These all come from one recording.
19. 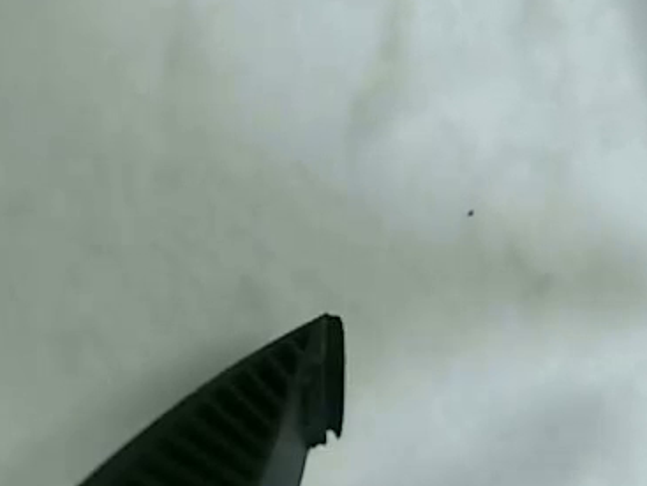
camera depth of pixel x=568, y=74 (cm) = 14
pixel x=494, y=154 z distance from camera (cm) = 14
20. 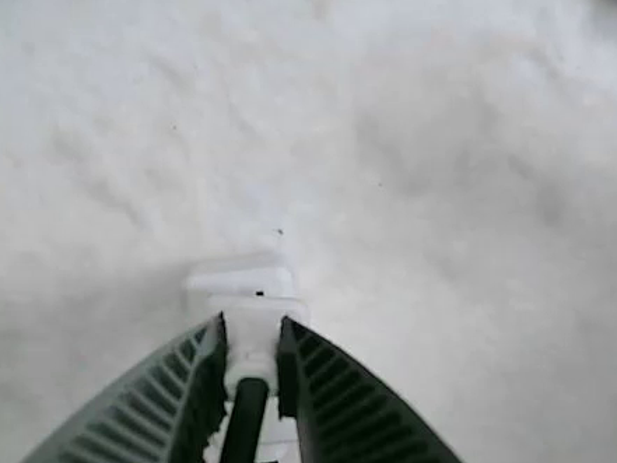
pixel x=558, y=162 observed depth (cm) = 18
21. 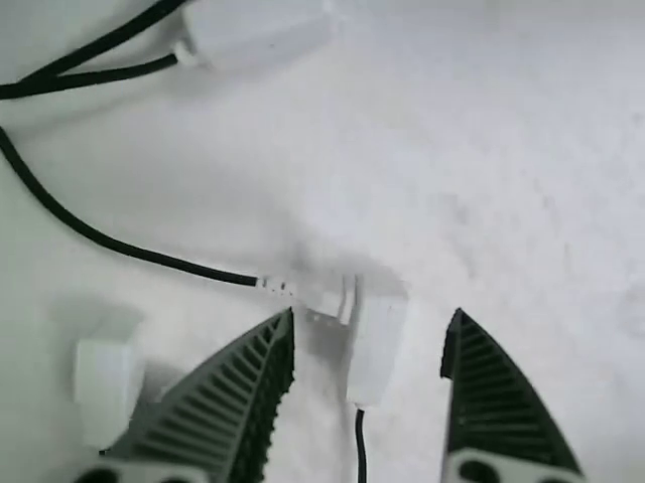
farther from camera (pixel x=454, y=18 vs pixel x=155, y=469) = pixel x=454, y=18
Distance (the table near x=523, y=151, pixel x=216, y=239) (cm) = 13
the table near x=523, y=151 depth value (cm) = 19
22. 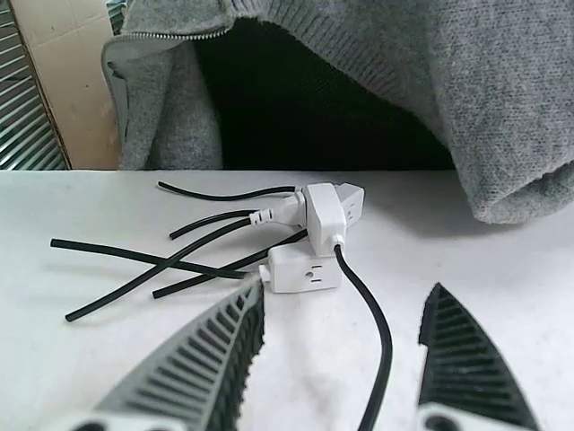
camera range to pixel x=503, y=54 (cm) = 26
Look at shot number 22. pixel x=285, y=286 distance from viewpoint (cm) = 27
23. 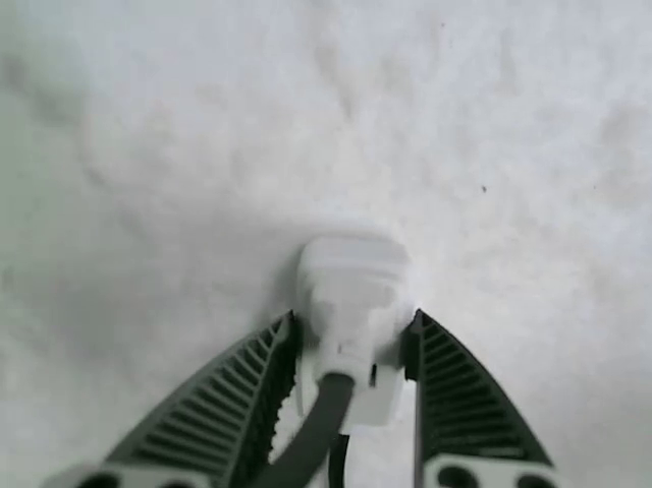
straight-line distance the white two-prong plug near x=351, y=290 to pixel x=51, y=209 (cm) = 8
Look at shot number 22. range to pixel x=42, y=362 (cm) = 22
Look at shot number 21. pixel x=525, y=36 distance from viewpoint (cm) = 18
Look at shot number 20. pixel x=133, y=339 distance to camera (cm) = 19
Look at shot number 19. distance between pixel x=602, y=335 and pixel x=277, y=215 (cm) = 6
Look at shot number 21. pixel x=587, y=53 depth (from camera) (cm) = 18
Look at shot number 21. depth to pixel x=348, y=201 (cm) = 19
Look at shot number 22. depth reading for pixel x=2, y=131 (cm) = 78
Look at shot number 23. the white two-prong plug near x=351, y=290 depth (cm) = 11
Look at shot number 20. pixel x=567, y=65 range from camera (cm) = 18
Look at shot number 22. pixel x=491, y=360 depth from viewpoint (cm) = 9
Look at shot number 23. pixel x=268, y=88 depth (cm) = 11
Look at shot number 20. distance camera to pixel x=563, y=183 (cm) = 18
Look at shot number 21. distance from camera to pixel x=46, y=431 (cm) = 21
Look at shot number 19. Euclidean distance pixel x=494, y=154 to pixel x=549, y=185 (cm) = 1
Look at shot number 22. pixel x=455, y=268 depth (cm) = 30
